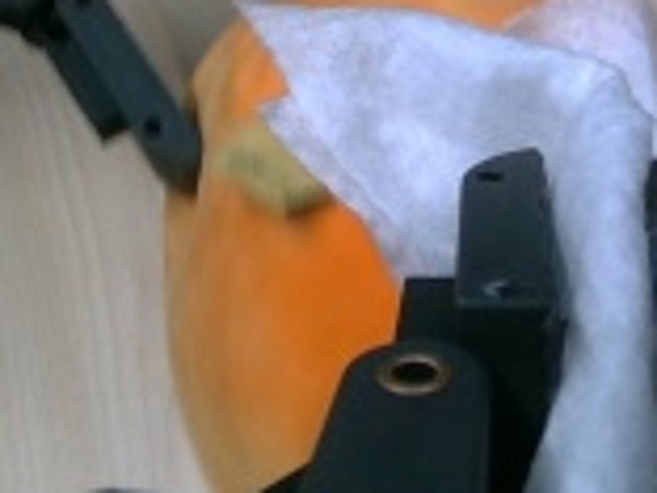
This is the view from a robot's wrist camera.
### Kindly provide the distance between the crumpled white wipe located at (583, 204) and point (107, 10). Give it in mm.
106 millimeters

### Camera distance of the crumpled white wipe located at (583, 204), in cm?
9.0 centimeters

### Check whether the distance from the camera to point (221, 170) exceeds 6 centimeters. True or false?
true

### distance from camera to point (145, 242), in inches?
11.1 inches

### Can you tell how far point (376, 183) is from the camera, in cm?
11.1 centimeters

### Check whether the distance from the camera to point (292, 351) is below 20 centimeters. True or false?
true

